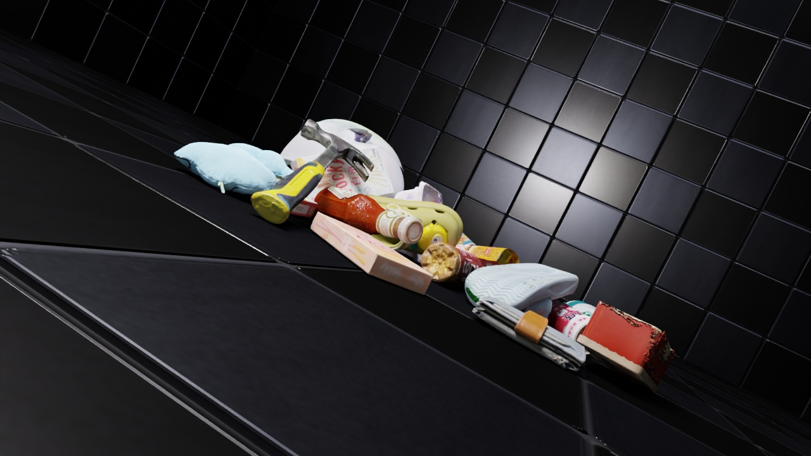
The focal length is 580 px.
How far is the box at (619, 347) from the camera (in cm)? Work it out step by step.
Edge pixels: (589, 319), (668, 366)
True span across the line of sight ≈ 11.9 cm
Apparent span = √((668 − 589)² + (366 − 319)²) = 92 px
Distance from the camera = focal length × true span / apparent span = 580 × 11.9 / 92 = 75.0 cm
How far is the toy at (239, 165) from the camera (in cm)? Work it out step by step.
Edge pixels: (185, 165), (291, 169)
True span across the line of sight ≈ 13.5 cm
Apparent span = √((291 − 185)² + (169 − 165)²) = 106 px
Distance from the camera = focal length × true span / apparent span = 580 × 13.5 / 106 = 73.9 cm
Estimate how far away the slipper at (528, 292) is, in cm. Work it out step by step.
Edge pixels: (467, 277), (572, 293)
True span across the line of sight ≈ 15.6 cm
Apparent span = √((572 − 467)² + (293 − 277)²) = 106 px
Distance from the camera = focal length × true span / apparent span = 580 × 15.6 / 106 = 85.4 cm
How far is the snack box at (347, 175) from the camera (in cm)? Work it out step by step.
Edge pixels: (291, 165), (382, 152)
True span across the line of sight ≈ 14.7 cm
Apparent span = √((382 − 291)² + (165 − 152)²) = 92 px
Distance from the camera = focal length × true span / apparent span = 580 × 14.7 / 92 = 92.7 cm
